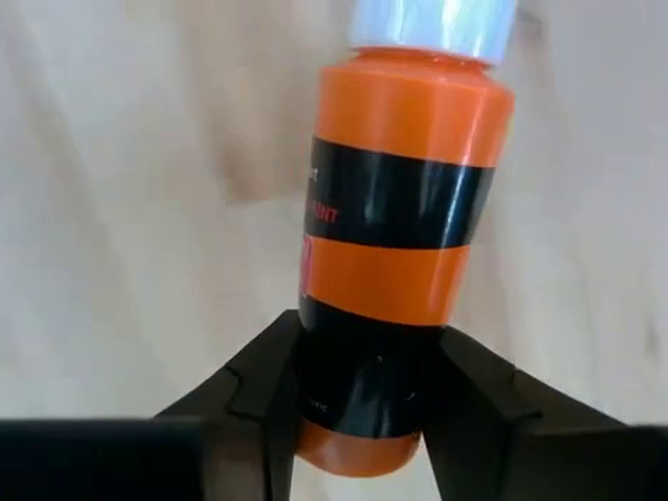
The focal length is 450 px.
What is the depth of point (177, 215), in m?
0.15
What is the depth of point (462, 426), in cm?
7.2
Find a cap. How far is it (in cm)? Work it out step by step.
Pixel: (458, 27)
Edges: (351, 32), (508, 32)
Size in pixels = 508 − 351 = 157 px
Physical size ≈ 2.4 cm
Distance = focal length × physical size / size in pixels = 450 × 2.4 / 157 = 6.9 cm
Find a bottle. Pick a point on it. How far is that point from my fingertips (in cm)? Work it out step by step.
Where the fingertips would meet: pixel (360, 331), depth ≈ 10.9 cm
Bottle: pixel (415, 112), depth ≈ 6.7 cm
Forward = object depth − fingertip depth = 6.7 − 10.9 = -4.2 cm
Right of the fingertips ≈ 0.4 cm
Down from the fingertips ≈ -4.0 cm
Total distance = √(forward² + right² + down²) = √((-4.2)² + 0.4² + (-4.0)²) = 5.8 cm
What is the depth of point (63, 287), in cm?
15.2
